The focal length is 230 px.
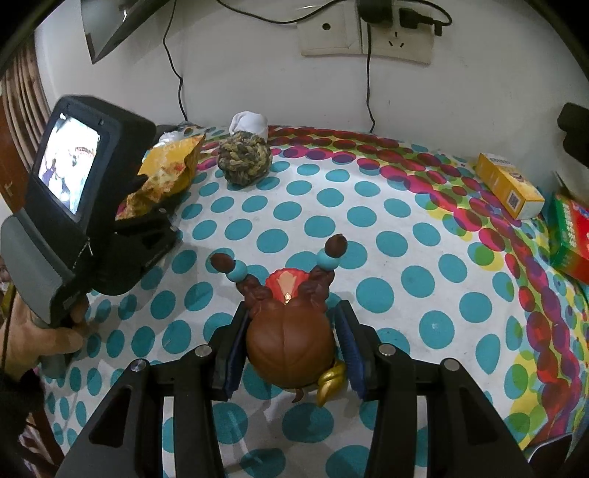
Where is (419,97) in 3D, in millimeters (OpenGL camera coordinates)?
(155, 190, -201)

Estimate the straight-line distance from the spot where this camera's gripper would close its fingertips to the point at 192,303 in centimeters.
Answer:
7.3

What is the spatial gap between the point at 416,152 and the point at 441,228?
0.443 ft

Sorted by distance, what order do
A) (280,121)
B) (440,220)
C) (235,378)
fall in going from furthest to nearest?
(280,121)
(440,220)
(235,378)

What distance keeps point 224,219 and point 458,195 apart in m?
0.23

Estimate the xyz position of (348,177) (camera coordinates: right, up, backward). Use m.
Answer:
(0.054, 0.072, -0.211)

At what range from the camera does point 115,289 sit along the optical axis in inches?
4.24

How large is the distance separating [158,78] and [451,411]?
64.5 cm

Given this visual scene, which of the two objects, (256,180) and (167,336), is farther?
(256,180)

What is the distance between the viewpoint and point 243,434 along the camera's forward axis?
87 mm

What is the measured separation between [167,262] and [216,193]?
9.2 cm

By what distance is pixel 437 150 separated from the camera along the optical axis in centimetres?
23.7

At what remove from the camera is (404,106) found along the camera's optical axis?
0.22 m

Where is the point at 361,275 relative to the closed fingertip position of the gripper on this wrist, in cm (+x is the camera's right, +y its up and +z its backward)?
(4.2, 2.0, -1.1)

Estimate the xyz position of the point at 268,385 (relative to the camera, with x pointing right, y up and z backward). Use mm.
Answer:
(-13, -72, -105)

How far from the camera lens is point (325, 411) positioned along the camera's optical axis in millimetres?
92

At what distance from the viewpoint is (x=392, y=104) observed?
0.23m

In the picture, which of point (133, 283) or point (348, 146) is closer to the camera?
point (133, 283)

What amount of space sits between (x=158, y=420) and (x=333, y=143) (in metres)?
0.30

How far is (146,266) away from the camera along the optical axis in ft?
0.43

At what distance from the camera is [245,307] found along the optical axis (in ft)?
0.34

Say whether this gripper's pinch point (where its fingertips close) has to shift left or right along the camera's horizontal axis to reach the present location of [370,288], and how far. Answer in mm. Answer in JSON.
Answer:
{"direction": "right", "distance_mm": 46}

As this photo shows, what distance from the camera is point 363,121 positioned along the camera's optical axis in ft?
0.88

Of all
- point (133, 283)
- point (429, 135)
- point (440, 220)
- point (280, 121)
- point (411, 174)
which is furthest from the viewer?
point (280, 121)

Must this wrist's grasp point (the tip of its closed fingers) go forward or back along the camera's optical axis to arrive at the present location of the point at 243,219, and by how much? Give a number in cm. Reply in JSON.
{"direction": "forward", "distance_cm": 6.2}

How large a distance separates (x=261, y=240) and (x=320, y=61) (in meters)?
0.26

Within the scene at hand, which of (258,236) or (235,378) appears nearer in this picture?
(235,378)
